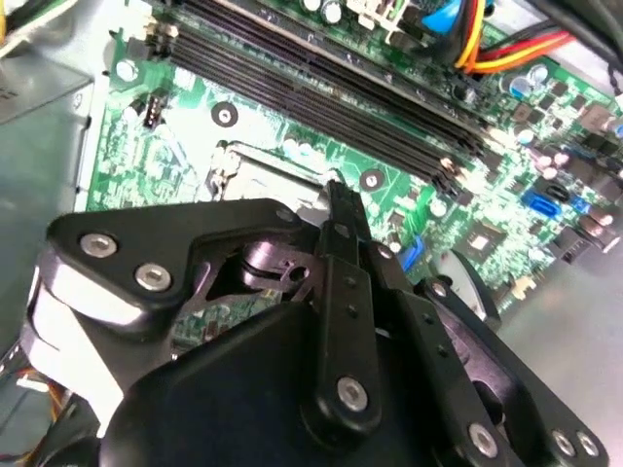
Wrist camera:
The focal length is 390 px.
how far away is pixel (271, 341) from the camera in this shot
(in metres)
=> about 0.075 m
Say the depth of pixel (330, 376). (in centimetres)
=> about 6.5 cm
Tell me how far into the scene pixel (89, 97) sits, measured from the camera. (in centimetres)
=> about 17.0 cm
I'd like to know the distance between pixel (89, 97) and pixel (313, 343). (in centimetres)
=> about 16.1 cm
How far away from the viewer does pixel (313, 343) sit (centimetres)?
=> about 7.4 cm
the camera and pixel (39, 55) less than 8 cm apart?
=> no
